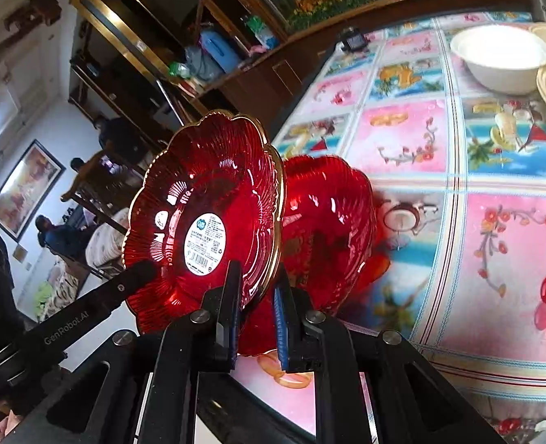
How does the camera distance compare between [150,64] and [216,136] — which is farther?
[150,64]

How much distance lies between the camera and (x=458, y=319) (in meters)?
0.120

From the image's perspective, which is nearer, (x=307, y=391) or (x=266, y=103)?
(x=307, y=391)

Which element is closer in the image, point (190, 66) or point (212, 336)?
point (212, 336)

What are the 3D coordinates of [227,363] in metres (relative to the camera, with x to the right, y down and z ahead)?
(-0.013, 0.042, 0.066)

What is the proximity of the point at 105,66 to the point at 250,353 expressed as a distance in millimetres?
4197

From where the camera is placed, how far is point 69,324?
0.084 meters

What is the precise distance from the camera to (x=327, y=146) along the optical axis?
1.046 ft

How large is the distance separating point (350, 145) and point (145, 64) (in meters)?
2.268

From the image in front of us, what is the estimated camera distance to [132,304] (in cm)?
15.7

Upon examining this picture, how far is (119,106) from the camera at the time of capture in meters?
2.825

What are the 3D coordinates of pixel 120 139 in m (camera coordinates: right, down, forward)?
(-1.609, -0.863, 2.215)

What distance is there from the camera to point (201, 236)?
177 mm

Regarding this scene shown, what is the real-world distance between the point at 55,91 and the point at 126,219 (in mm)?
4181

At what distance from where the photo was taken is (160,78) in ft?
5.937

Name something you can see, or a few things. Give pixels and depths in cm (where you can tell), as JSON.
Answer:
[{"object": "picture cloth", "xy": [503, 253]}, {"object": "white bowl", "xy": [501, 57]}, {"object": "white sticker", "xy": [205, 246], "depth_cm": 17.3}]

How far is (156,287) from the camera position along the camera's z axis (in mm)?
178

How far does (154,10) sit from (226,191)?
2.413 m
